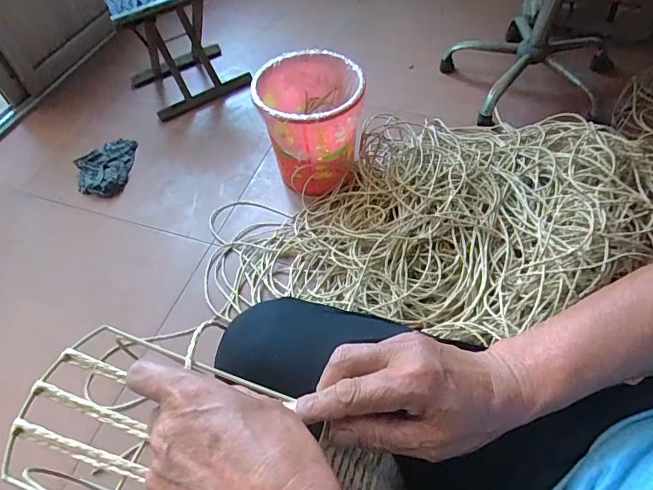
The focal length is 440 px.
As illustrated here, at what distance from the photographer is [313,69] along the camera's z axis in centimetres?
101.7

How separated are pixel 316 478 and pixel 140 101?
4.166 feet

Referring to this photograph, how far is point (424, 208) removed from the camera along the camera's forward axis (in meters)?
0.939

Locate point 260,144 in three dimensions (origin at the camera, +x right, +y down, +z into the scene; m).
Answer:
(-0.183, -0.278, 1.220)

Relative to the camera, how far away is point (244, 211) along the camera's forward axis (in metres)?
1.083

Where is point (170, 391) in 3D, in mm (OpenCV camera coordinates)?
(-89, 84, 251)

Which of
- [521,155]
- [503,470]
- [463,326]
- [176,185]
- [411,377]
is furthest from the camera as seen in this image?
[176,185]

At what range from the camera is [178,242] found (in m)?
1.056

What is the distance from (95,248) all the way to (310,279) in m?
0.536

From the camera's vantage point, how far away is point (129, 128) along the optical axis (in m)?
1.221

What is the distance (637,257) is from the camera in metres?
0.779

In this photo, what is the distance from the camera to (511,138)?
1058 mm

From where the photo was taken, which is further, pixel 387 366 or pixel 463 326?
pixel 463 326

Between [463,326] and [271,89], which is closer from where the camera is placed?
[463,326]

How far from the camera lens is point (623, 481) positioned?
297 mm

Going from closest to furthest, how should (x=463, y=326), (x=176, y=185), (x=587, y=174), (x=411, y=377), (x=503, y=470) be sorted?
1. (x=411, y=377)
2. (x=503, y=470)
3. (x=463, y=326)
4. (x=587, y=174)
5. (x=176, y=185)

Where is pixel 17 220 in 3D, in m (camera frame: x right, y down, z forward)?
(-0.769, -0.062, 1.094)

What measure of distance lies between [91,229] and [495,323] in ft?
3.084

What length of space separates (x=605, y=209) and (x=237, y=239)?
75.7cm

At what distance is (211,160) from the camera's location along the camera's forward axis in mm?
1179

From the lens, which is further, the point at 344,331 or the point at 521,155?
the point at 521,155

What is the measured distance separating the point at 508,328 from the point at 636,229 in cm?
30.0

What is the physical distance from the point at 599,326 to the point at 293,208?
32.48 inches
